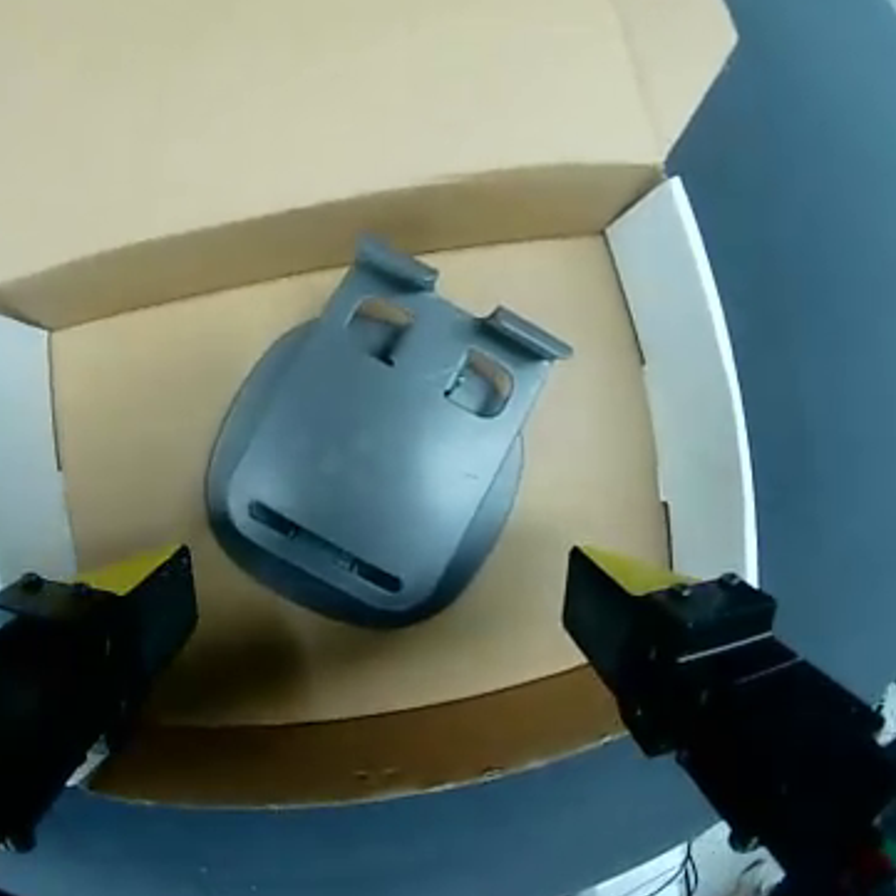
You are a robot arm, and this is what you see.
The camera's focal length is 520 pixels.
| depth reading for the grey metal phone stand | 5.3 in |
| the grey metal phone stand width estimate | 3.5 in |
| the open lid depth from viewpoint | 4.3 in |
